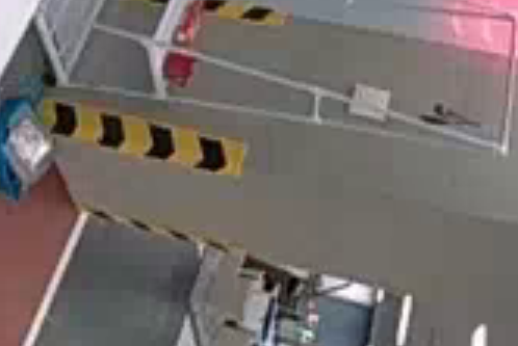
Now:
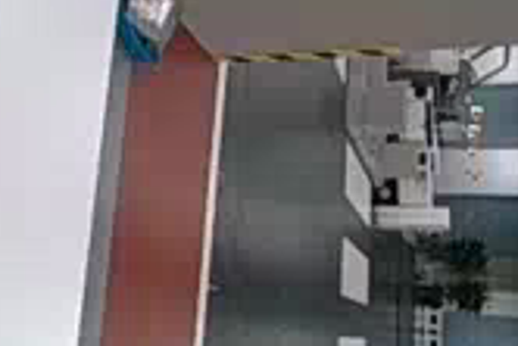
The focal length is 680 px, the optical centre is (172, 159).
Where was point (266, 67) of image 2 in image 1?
[124, 229]
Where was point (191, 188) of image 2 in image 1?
[14, 322]
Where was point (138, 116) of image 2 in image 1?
out of view
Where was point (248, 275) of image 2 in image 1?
out of view
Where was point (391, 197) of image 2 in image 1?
out of view
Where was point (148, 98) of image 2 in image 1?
out of view
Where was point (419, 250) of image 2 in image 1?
out of view
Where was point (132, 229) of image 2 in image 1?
out of view
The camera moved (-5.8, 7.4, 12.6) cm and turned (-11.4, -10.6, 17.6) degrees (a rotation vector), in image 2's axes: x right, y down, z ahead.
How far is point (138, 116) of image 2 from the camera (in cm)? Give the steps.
Match in image 1: out of view, so can't triangulate
Depth ≈ 238.5 cm
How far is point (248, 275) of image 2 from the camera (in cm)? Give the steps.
Match in image 1: out of view, so can't triangulate
Depth ≈ 359.8 cm
